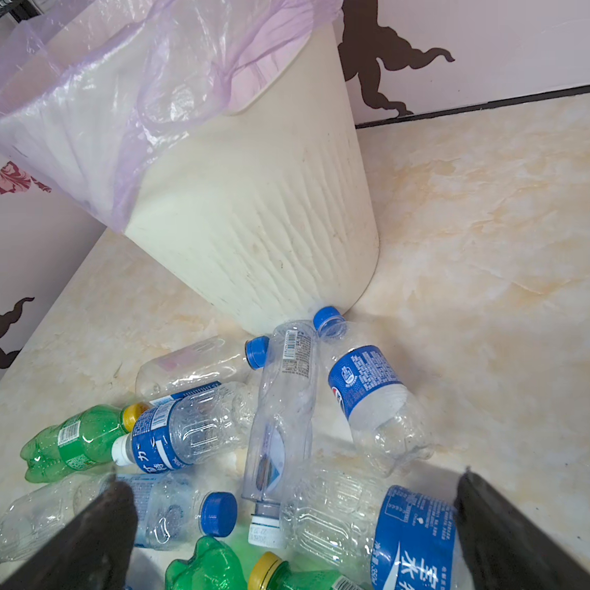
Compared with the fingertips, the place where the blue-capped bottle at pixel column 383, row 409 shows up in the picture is higher.
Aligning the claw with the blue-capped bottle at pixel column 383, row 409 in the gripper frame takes 7.1cm to the right and 10.6cm down.
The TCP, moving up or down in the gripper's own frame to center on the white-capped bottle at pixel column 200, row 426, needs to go 16.4cm down.
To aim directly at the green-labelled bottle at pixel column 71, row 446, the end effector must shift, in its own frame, down.
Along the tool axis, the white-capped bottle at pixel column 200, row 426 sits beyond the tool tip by 18.1cm.
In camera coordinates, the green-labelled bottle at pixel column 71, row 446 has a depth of 38.7cm.
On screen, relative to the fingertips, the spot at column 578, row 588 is lower.
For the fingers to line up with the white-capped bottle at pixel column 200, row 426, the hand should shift 8.6cm to the left.
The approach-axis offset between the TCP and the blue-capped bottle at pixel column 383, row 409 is 13.9cm.
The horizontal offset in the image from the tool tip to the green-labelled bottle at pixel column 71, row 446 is 24.2cm to the left.
